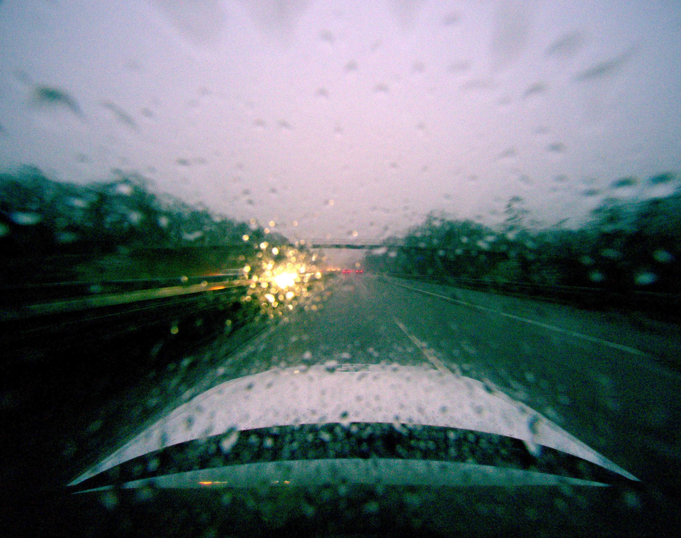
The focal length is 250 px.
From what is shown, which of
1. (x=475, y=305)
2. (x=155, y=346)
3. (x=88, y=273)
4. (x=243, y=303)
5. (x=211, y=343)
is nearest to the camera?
(x=155, y=346)

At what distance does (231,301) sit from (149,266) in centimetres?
4008

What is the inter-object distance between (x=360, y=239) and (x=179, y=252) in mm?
31151

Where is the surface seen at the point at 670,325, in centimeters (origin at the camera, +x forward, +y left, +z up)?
(667, -852, -151)

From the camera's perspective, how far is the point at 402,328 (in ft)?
21.4

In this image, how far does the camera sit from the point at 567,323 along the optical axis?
698cm

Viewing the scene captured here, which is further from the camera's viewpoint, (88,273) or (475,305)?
(88,273)

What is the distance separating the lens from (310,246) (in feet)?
142

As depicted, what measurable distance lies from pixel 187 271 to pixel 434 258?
135 ft

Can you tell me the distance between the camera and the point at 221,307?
890cm

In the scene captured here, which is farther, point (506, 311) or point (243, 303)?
point (243, 303)

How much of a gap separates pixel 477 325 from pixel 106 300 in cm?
796

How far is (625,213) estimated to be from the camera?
106 ft

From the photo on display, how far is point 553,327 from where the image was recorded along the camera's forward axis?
255 inches

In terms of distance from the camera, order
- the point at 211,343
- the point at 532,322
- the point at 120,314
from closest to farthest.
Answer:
the point at 120,314 < the point at 211,343 < the point at 532,322

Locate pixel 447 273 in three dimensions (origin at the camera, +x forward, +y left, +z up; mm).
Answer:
(43163, -17310, -1030)

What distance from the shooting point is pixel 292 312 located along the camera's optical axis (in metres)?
9.39

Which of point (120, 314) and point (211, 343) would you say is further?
point (211, 343)

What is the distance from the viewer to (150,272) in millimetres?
37760

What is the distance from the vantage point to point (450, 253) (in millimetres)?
43182

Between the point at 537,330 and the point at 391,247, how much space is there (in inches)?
1468

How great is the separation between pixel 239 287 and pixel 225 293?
2.06m

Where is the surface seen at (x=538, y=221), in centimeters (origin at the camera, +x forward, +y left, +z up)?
(3473, -2630, 620)
